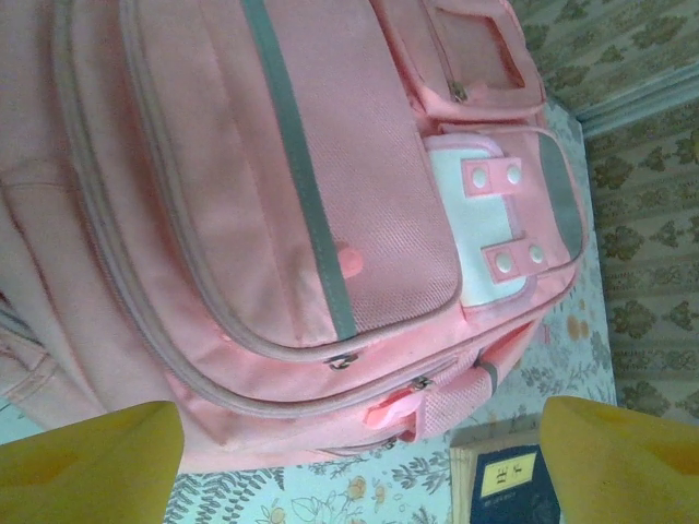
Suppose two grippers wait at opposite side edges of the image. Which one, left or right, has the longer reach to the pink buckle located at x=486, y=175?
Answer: left
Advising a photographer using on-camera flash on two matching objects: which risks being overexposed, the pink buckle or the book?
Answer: the pink buckle
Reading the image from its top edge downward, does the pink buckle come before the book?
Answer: yes
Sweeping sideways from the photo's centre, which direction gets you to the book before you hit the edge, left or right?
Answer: right
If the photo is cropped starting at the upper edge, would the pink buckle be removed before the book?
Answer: yes
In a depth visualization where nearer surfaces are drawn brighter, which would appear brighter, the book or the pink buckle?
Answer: the pink buckle
